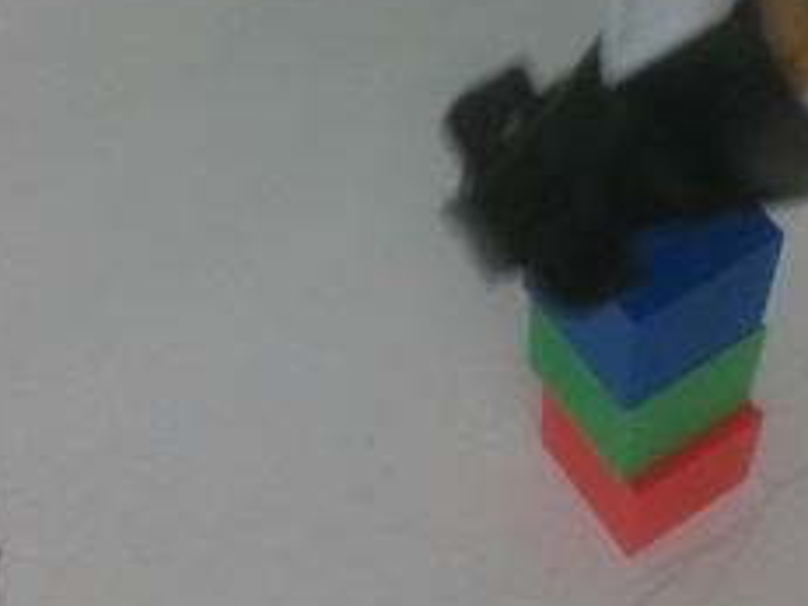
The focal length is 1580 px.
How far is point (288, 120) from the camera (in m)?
0.65
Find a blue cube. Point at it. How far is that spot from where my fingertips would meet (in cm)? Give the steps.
Where the fingertips would meet: at (497, 522), depth ≈ 11.9 cm
Blue cube: at (690, 310), depth ≈ 42.0 cm
Ahead = object depth − fingertip depth = 42.0 − 11.9 = 30.1 cm
Right of the fingertips ≈ 6.1 cm
Down from the fingertips ≈ 1.6 cm
Distance = √(ahead² + right² + down²) = √(30.1² + 6.1² + 1.6²) = 30.8 cm
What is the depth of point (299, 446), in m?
0.56
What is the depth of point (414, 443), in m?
0.56
